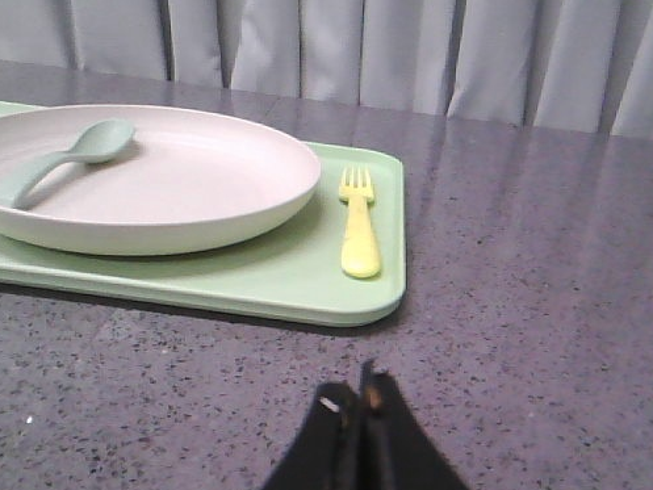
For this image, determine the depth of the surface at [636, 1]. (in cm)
66.7 cm, roughly.
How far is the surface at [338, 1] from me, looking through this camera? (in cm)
About 69.2 cm.
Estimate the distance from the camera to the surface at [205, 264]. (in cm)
The camera is 34.4 cm from the surface at [205, 264].
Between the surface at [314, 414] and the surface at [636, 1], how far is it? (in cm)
Somewhere around 70.9 cm.
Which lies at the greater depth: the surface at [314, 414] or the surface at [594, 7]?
The surface at [594, 7], I'd say.
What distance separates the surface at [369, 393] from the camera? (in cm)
Estimated at 10.5 cm.
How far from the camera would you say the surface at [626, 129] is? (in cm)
About 71.4 cm from the camera.
